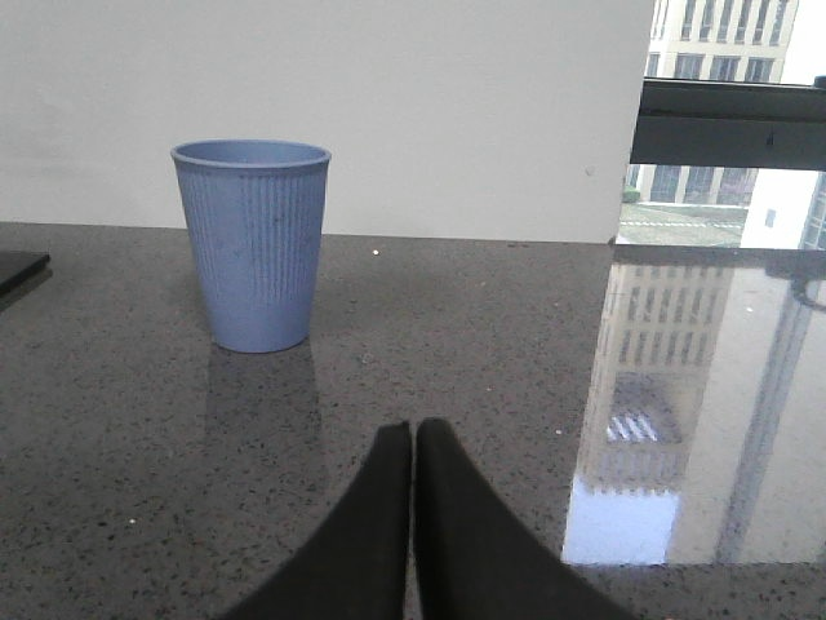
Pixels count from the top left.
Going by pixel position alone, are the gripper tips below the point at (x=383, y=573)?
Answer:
No.
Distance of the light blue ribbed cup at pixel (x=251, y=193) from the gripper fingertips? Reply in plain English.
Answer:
From the end effector fingertips to the light blue ribbed cup it is 22.1 centimeters.
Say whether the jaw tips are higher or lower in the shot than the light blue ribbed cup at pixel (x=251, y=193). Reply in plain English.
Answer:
The jaw tips are lower in the shot.
